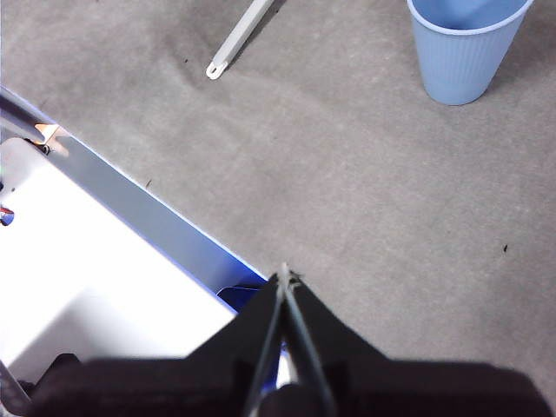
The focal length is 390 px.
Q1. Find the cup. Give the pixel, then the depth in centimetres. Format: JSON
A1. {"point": [464, 49], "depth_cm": 27.0}

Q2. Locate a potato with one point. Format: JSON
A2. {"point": null}

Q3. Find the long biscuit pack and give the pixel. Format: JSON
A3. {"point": null}

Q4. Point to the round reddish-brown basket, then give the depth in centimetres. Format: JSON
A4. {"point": null, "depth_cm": null}

